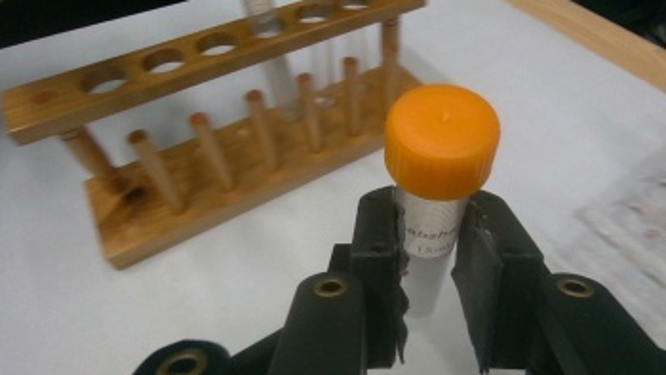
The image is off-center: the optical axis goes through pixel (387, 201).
Query: Can you work out the 3D position of the orange-capped tube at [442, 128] relative to the camera? Please use x right, y up, z backward and give the numbers in cm.
Result: (0.8, 1.1, -6.1)
